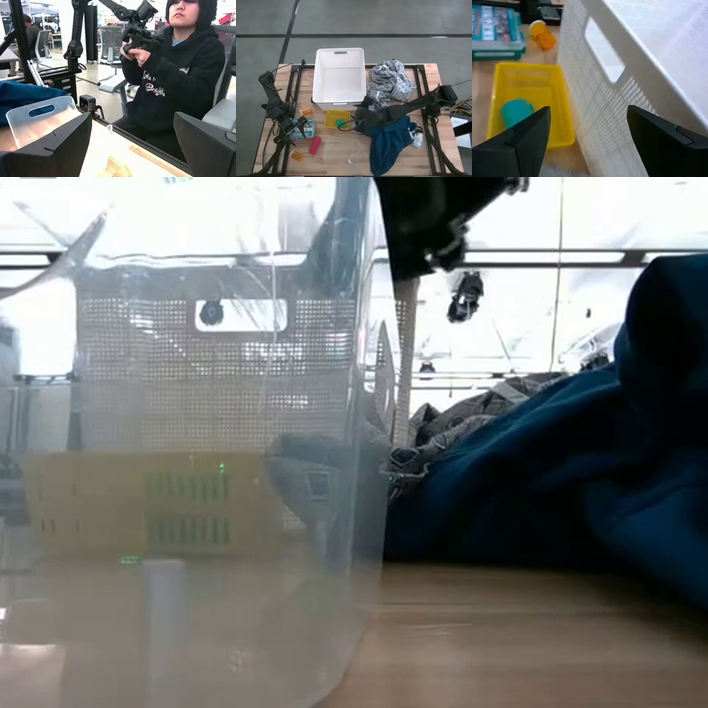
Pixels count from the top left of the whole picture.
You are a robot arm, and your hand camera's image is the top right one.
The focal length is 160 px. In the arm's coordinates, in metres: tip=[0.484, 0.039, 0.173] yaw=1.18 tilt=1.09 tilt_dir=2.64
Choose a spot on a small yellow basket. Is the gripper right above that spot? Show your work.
Small yellow basket: pixel (551, 90)
Going straight down, the gripper lands at: (564, 167)
Gap right in the picture ≈ -0.028 m
Gap up in the picture ≈ 0.152 m
Picture right, in the arm's axes = (cos(yaw), sin(yaw)) = (cos(1.18), sin(1.18)) = (0.381, 0.925)
Picture up, in the arm's axes = (-sin(yaw), cos(yaw)) = (-0.925, 0.381)
Move = gap right · picture right + gap up · picture up = -0.028 · (0.381, 0.925) + 0.152 · (-0.925, 0.381) = (-0.151, 0.032) m
Target = tip + move = (0.484, 0.039) + (-0.151, 0.032) = (0.333, 0.071) m
Distance to move = √((-0.151)² + 0.032²) = 0.154 m
Lined up (within 0.02 m)? 0.154 ≥ 0.02, so no
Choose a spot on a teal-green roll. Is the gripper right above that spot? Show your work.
Teal-green roll: pixel (516, 112)
Going straight down, the gripper lands at: (564, 167)
Gap right in the picture ≈ -0.075 m
Gap up in the picture ≈ 0.073 m
Picture right, in the arm's axes = (cos(yaw), sin(yaw)) = (cos(1.18), sin(1.18)) = (0.381, 0.925)
Picture up, in the arm's axes = (-sin(yaw), cos(yaw)) = (-0.925, 0.381)
Move = gap right · picture right + gap up · picture up = -0.075 · (0.381, 0.925) + 0.073 · (-0.925, 0.381) = (-0.096, -0.042) m
Target = tip + move = (0.484, 0.039) + (-0.096, -0.042) = (0.388, -0.003) m
Distance to move = √((-0.096)² + (-0.042)²) = 0.105 m
Lined up (within 0.02 m)? 0.105 ≥ 0.02, so no
